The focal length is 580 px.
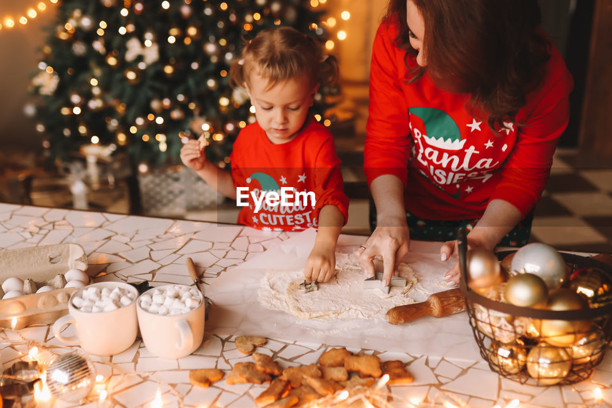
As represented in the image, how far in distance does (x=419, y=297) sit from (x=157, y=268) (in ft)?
1.75

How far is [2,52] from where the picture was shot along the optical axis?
12.9 ft

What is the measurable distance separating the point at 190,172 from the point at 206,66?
63 centimetres

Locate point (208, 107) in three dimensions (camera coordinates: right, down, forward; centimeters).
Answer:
(-49, -49, 298)

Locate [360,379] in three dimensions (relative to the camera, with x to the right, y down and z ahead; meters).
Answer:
(0.08, 0.26, 0.87)

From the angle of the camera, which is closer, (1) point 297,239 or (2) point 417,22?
(2) point 417,22

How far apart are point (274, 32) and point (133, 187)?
2157mm

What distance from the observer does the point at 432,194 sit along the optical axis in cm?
158

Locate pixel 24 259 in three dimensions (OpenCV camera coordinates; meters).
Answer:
(-0.56, 0.11, 1.19)

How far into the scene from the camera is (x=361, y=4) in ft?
15.0

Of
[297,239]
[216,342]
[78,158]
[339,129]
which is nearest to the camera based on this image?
[216,342]

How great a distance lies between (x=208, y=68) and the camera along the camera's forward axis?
9.48ft

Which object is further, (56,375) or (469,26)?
(469,26)

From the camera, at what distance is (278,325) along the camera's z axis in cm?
101

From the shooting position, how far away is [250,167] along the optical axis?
1637mm

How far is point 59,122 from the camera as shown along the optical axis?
3.19 m

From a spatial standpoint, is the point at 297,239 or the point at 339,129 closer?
the point at 297,239

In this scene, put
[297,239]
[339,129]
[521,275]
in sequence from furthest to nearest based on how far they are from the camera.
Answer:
1. [339,129]
2. [297,239]
3. [521,275]

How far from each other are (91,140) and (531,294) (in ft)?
9.35

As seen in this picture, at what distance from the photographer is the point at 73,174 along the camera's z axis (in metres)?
3.41

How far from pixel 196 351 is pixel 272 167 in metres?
0.74

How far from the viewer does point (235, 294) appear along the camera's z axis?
3.62 ft

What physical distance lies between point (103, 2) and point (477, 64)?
236 centimetres
